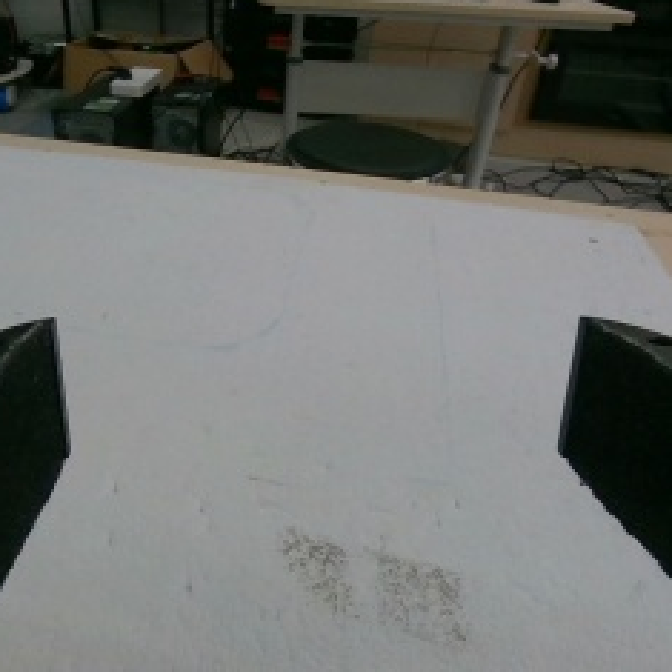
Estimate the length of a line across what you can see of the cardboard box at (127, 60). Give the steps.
Physical size ≈ 64.6 cm
Opposite edges: (65, 66), (218, 52)
Size in pixels = √((218 - 65)² + (66 - 52)²) = 154 px
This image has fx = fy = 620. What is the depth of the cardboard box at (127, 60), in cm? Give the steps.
Distance from the camera = focal length × physical size / size in pixels = 620 × 64.6 / 154 = 260.1 cm
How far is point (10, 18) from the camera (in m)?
2.98
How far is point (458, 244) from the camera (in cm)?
35.3
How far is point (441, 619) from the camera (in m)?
0.17
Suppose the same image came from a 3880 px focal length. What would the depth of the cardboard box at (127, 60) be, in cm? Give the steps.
Distance from the camera = focal length × physical size / size in pixels = 3880 × 64.6 / 154 = 1627.6 cm
